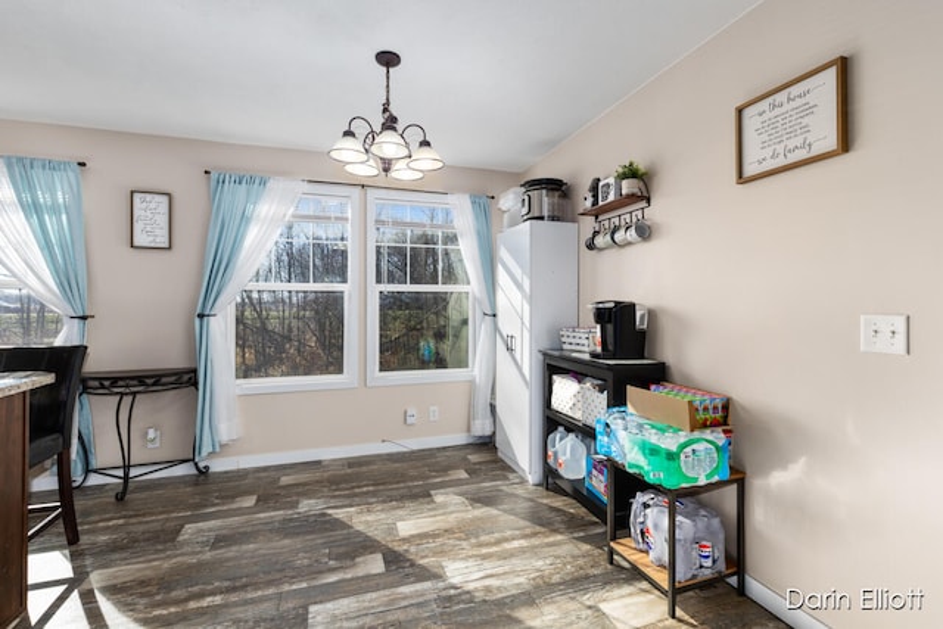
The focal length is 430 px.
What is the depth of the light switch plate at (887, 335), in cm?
137.9
